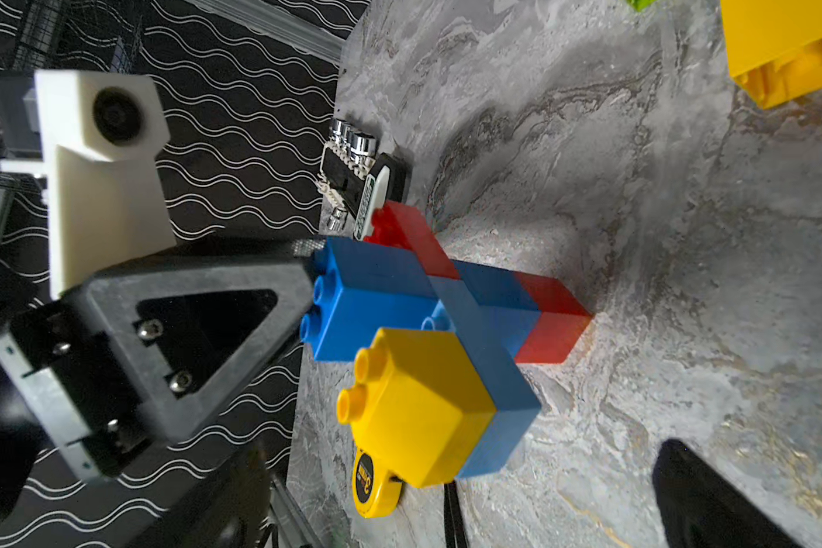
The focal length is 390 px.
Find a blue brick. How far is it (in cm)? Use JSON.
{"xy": [375, 291], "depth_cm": 14.0}
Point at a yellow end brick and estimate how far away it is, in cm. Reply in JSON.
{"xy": [792, 33], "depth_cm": 12.5}
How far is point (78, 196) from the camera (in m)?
0.155
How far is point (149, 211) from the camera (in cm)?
18.1
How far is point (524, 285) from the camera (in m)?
0.198
